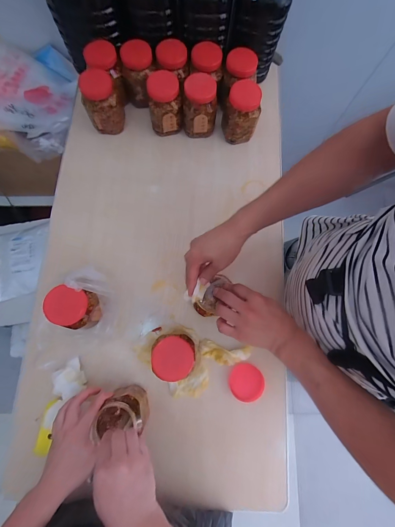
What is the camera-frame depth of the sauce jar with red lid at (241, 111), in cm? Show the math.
Edges: (251, 79), (230, 143)
Physical size across the view ~ 15.9 cm
Size in the image = sqrt((251 - 230)**2 + (143 - 79)**2) = 67 px
Focal length ~ 260 px
Distance from the camera = focal length * physical size / size in the image = 260 * 15.9 / 67 = 61.7 cm
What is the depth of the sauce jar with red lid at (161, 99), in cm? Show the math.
Edges: (161, 70), (168, 135)
Physical size across the view ~ 15.6 cm
Size in the image = sqrt((168 - 161)**2 + (135 - 70)**2) = 65 px
Distance from the camera = focal length * physical size / size in the image = 260 * 15.6 / 65 = 62.4 cm
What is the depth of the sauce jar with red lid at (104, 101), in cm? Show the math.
Edges: (87, 69), (118, 134)
Physical size across the view ~ 16.9 cm
Size in the image = sqrt((118 - 87)**2 + (134 - 69)**2) = 72 px
Distance from the camera = focal length * physical size / size in the image = 260 * 16.9 / 72 = 61.0 cm
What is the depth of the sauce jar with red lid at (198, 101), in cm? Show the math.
Edges: (200, 72), (200, 137)
Physical size across the view ~ 15.6 cm
Size in the image = 137 - 72 = 65 px
Distance from the camera = focal length * physical size / size in the image = 260 * 15.6 / 65 = 62.4 cm
